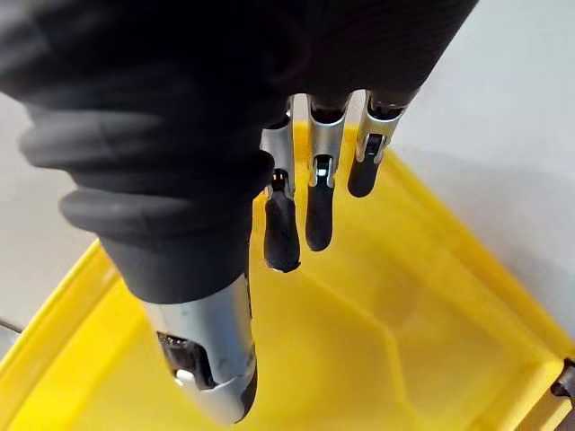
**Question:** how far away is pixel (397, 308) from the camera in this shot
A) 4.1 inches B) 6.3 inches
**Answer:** B

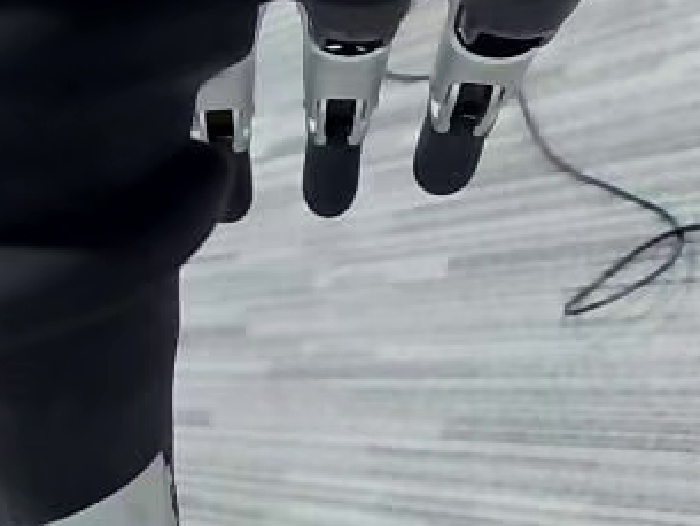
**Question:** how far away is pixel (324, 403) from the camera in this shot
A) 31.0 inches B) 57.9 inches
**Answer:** A

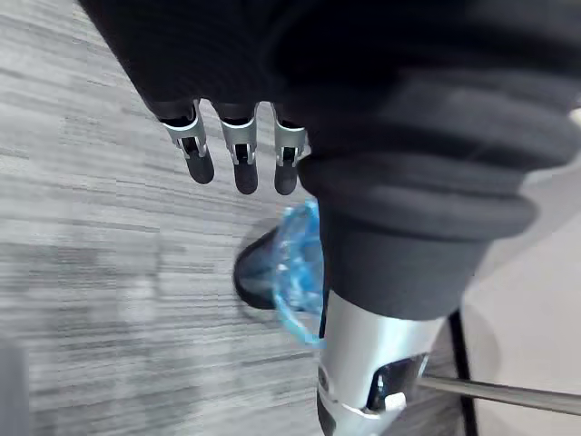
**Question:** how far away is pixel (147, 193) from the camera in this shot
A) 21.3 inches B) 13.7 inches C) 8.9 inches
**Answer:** A

